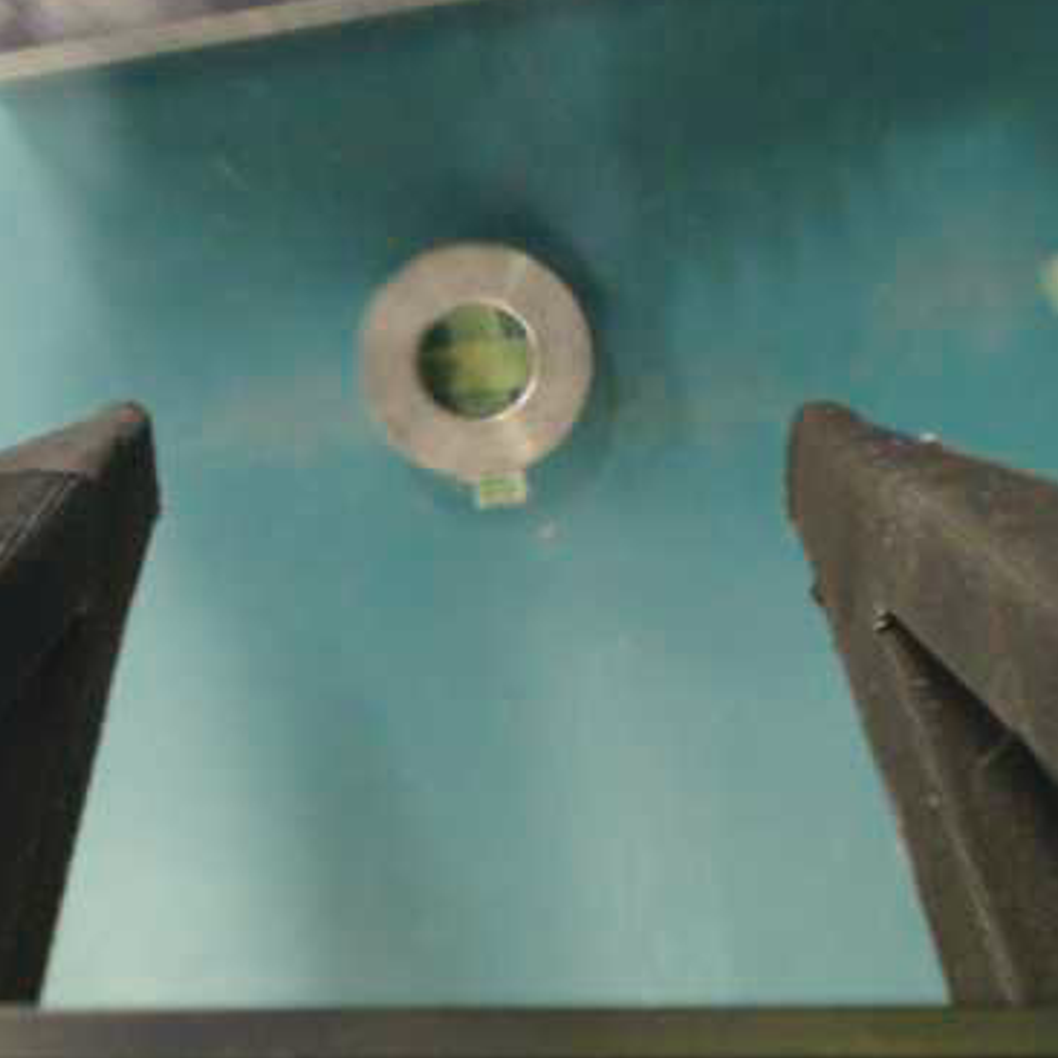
Q1. Where in the image do you see a washer, and how far from the camera (in cm)?
A1. x=475, y=354, 19.0 centimetres

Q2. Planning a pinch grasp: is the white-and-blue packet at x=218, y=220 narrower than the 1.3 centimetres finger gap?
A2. No white-and-blue packet in this image

